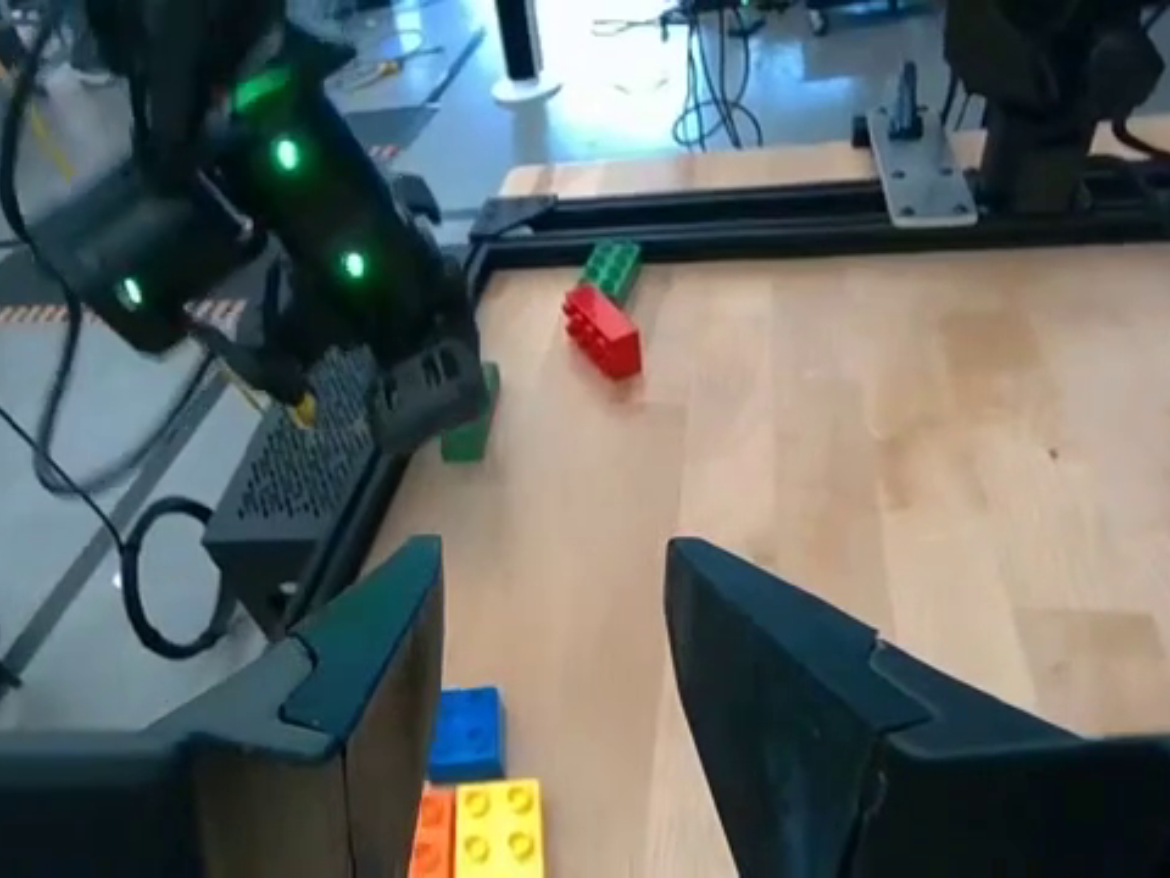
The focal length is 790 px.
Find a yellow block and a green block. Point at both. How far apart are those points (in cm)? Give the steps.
Yellow block: at (498, 830), depth ~ 28.4 cm
Green block: at (613, 269), depth ~ 54.2 cm
Offset in the image plane ~ 27.2 cm
Depth offset = 54.2 - 28.4 = 25.8 cm
Distance = sqrt(offset in the image plane**2 + depth offset**2) = sqrt(27.2**2 + 25.8**2) = 37.5 cm
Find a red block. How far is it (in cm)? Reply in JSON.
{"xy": [603, 330], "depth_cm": 47.3}
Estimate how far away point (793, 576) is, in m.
0.360
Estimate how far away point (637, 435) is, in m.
0.448
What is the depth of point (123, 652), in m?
1.501
